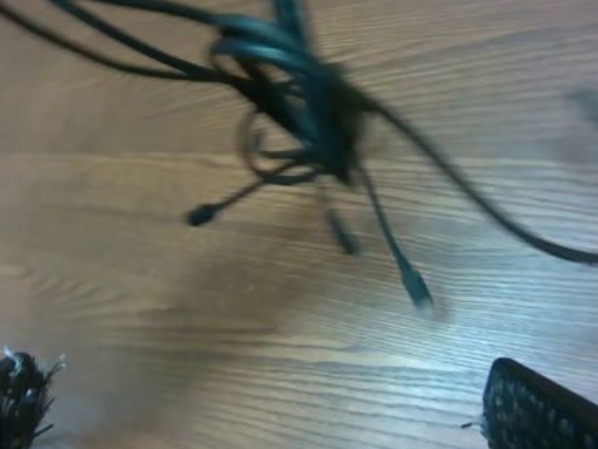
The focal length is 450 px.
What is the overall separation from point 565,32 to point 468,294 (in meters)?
0.229

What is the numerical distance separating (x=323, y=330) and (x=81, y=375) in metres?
0.274

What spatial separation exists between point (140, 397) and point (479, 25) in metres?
0.465

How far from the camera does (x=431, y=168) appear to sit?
0.378m

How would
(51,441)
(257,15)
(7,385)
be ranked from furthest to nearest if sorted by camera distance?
(257,15) > (51,441) > (7,385)

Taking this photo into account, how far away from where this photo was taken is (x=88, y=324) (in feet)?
1.559

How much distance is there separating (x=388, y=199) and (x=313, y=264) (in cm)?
8.5

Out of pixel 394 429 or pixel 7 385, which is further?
pixel 394 429

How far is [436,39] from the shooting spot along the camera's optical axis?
415mm

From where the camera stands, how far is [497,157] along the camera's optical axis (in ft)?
1.181

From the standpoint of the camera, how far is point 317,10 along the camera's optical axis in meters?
0.486

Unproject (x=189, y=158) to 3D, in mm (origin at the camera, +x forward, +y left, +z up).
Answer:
(492, 123, 74)

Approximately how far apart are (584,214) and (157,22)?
556 millimetres

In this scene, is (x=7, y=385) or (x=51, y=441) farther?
(x=51, y=441)

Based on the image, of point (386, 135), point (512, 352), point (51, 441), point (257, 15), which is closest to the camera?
point (512, 352)

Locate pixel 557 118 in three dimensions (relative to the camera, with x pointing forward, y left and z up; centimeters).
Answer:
(35.1, -19.8, 8.1)

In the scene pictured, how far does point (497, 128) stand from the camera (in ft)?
1.204

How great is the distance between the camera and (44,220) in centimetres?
56.3

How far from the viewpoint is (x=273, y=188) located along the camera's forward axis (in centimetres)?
43.5

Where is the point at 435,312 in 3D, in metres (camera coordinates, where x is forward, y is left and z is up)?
(0.342, -0.102, -0.066)

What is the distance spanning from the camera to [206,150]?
487mm

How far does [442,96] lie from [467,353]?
0.215 metres

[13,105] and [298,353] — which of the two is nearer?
[298,353]
